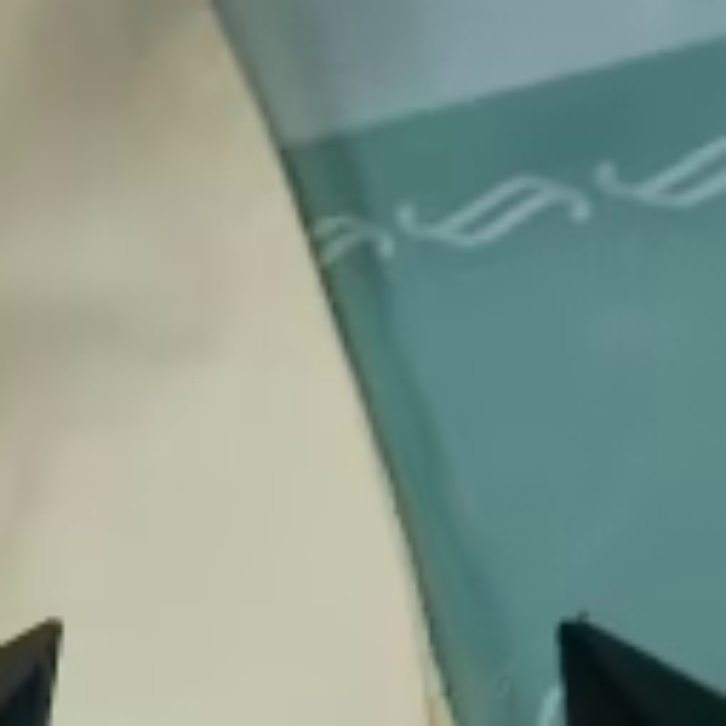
pixel (60, 471) camera distance: 278 millimetres.
distance camera to pixel (660, 180): 217 millimetres.
larger camera distance pixel (37, 420) or pixel (677, 260): Pixel (37, 420).
camera-nearest of pixel (300, 82) and pixel (60, 488): Pixel (300, 82).
pixel (414, 31) observed depth: 228 millimetres.
